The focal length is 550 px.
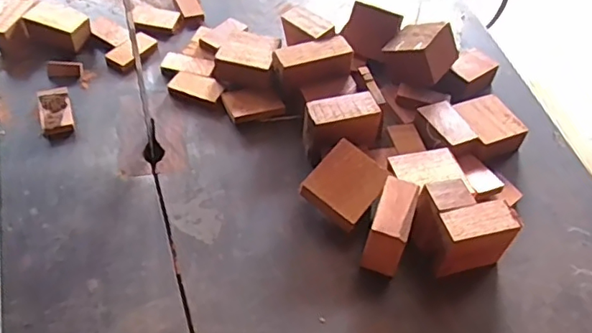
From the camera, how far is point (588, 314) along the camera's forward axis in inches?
17.18

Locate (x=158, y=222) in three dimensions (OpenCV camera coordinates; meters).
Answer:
(-0.117, 0.047, 0.463)

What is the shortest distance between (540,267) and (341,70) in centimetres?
26.1

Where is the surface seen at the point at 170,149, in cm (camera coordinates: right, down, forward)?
(-11.9, -1.6, 51.9)

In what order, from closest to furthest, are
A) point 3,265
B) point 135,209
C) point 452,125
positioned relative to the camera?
1. point 3,265
2. point 135,209
3. point 452,125

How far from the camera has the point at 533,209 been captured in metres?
0.508

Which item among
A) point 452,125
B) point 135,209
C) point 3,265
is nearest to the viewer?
point 3,265

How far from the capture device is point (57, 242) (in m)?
0.441

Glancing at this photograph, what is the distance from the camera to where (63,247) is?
0.439 meters

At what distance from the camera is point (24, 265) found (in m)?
0.426

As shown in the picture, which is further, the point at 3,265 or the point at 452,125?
the point at 452,125

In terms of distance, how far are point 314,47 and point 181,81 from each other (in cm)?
14.3

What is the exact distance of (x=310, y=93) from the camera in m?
0.545

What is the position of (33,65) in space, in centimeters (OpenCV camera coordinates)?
(-28.0, -10.8, 58.2)

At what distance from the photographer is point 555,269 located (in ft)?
1.517

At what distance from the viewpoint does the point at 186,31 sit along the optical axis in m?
0.636

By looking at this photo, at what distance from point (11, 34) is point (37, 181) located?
192mm

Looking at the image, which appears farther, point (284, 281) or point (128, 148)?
point (128, 148)

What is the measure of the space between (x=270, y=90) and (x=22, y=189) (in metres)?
0.246

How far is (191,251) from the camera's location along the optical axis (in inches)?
17.60

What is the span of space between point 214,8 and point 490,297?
1.529 feet

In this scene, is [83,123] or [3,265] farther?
[83,123]

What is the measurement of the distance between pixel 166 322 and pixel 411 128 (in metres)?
0.299
